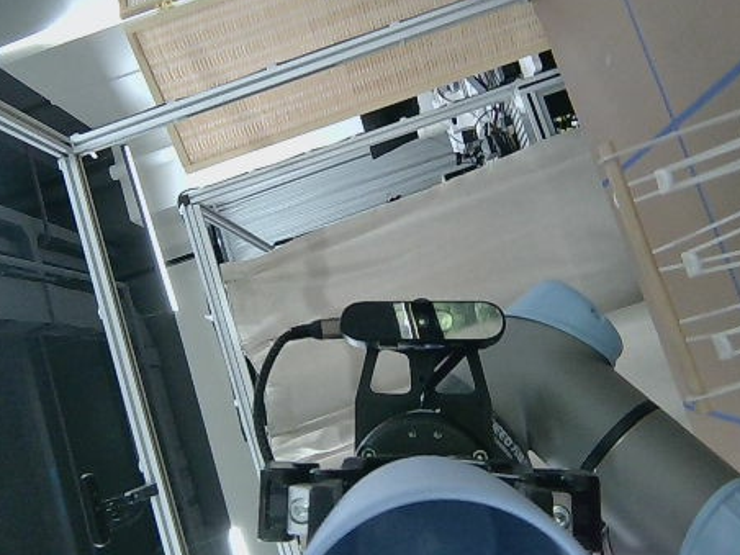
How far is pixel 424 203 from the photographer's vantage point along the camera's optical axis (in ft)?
6.512

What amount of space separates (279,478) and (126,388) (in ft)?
3.588

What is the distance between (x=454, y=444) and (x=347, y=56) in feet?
3.692

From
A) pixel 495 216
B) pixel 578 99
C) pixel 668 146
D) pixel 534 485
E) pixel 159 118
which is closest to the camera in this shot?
pixel 534 485

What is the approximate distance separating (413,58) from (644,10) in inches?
39.82

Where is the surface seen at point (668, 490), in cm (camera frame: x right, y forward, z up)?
(17.1, 44.1, -12.2)

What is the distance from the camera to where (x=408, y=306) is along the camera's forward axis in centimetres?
40.0

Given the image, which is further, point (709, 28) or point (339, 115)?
point (339, 115)

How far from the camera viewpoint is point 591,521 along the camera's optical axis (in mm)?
301

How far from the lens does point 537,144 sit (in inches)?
76.71

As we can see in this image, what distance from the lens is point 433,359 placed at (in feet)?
1.341

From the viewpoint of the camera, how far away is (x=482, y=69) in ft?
6.323

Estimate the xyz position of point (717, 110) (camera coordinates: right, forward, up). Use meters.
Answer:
(0.381, 0.827, 0.183)

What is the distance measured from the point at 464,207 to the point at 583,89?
28.28 inches

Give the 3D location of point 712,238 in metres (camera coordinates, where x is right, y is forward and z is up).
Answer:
(0.432, 0.959, 0.050)

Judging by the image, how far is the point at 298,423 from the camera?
197.6 centimetres

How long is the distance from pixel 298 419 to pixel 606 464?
1566mm

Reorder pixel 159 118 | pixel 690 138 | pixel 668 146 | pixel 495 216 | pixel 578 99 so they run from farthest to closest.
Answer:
pixel 495 216 → pixel 159 118 → pixel 578 99 → pixel 668 146 → pixel 690 138

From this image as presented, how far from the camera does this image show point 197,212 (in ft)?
6.601

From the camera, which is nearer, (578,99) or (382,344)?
(382,344)

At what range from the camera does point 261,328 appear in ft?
6.560

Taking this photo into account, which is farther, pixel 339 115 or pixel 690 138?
pixel 339 115

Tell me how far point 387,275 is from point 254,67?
624 millimetres
